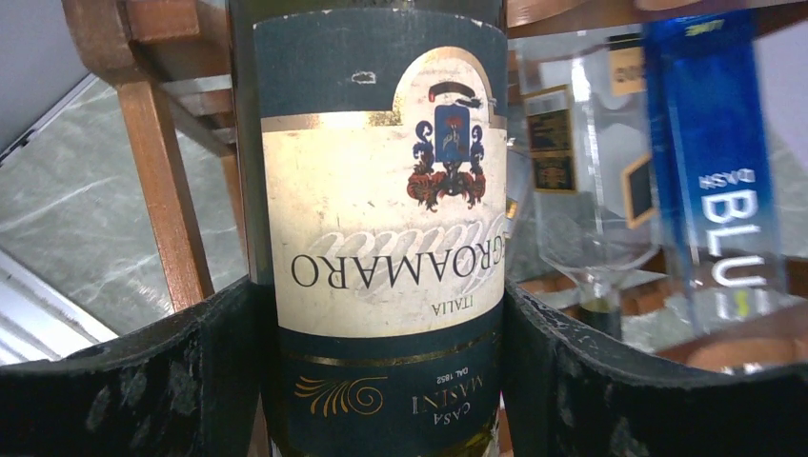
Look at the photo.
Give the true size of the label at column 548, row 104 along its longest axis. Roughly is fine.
That's around 3 inches.
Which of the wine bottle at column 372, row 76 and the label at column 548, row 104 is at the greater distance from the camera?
the label
